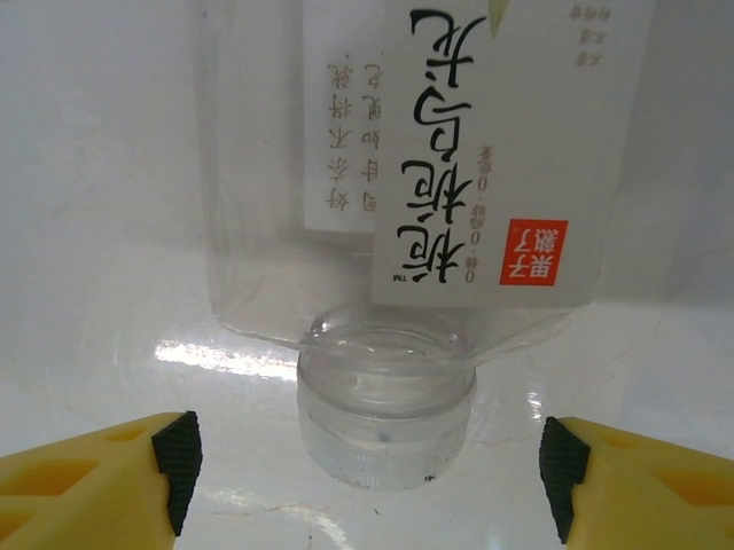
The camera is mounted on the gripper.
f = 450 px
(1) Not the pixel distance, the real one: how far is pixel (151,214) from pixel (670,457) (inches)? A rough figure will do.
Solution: 5 inches
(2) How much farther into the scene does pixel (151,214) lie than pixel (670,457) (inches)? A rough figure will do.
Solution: 2 inches
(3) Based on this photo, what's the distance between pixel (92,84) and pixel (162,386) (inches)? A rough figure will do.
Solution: 4 inches
